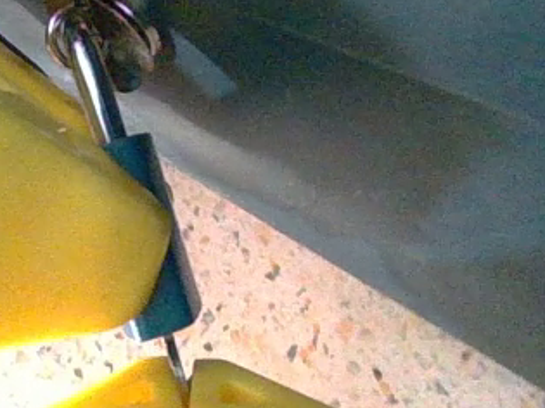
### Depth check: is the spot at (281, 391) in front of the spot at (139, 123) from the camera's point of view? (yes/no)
Yes.

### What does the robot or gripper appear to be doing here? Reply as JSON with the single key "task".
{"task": "using a key on a padlock"}

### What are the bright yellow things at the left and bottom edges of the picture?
They look like the fingers of the grippers.

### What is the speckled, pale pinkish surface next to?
It is next to a smooth grey surface, which borders it along a diagonal edge.

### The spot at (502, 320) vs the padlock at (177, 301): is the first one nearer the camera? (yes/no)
No.

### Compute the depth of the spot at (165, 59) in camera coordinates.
I'd say 9.9 cm.

